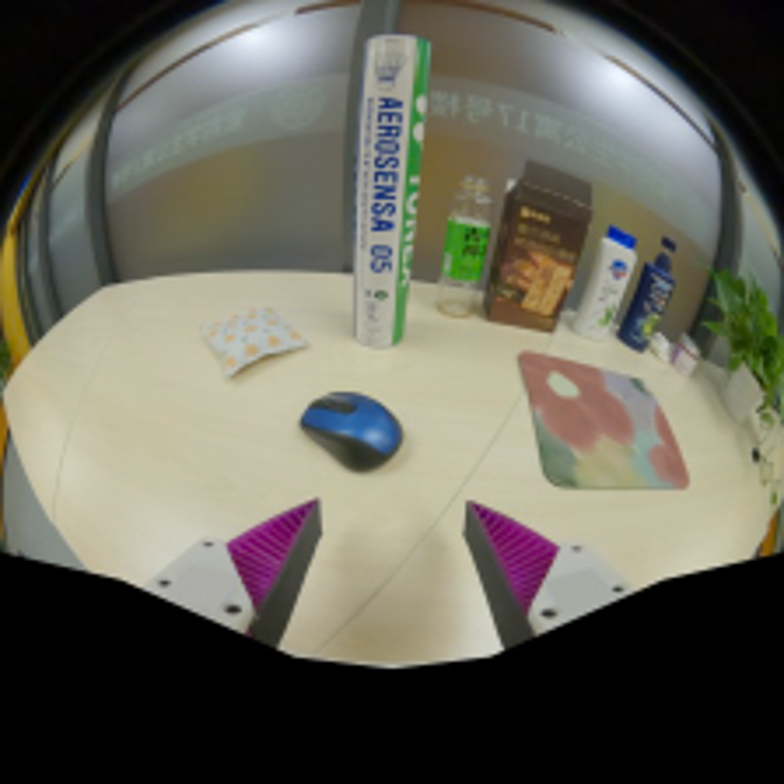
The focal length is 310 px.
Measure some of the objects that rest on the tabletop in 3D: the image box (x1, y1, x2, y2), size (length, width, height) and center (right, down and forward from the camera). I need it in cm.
- blue computer mouse: [301, 392, 402, 472], [8.3, 5.1, 3.5], [-3.5, 3.3, 25.6] cm

